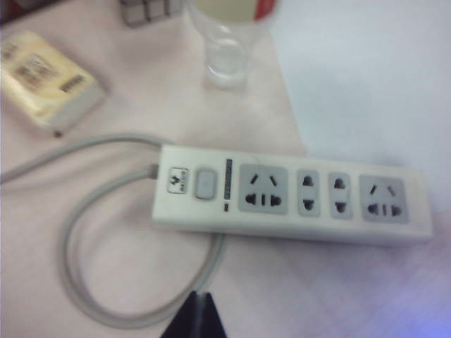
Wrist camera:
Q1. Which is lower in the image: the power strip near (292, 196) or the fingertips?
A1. The fingertips

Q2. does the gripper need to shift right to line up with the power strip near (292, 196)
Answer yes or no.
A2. Yes

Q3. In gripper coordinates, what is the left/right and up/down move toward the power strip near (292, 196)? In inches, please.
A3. Right 2.0 in, down 1.8 in

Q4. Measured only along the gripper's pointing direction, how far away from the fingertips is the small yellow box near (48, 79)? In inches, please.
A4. Approx. 7.1 in

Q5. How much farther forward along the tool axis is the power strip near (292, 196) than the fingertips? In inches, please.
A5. Approx. 4.8 in

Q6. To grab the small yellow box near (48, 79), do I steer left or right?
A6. Left

